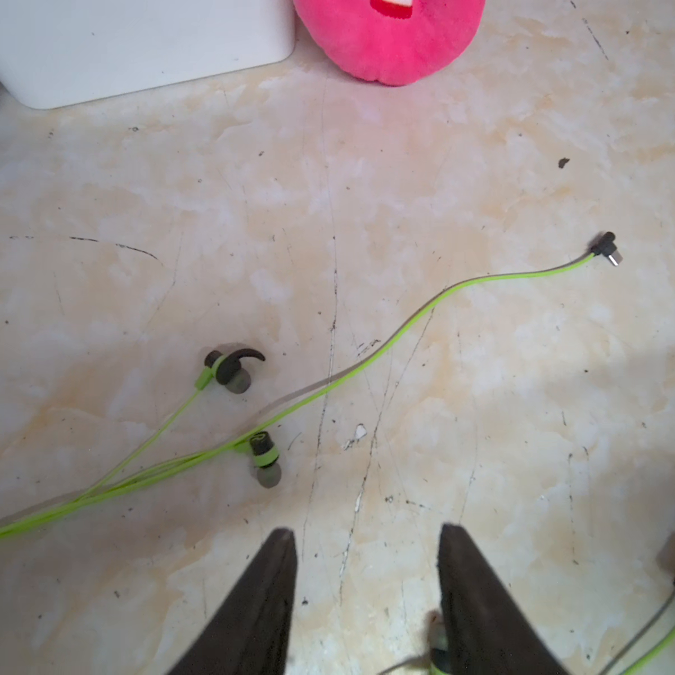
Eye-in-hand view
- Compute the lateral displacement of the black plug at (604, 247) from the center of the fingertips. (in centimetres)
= 16.1 right
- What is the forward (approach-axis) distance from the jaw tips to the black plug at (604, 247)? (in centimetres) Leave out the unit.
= 19.0
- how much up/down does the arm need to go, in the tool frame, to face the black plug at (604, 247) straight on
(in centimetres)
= 2.1 up
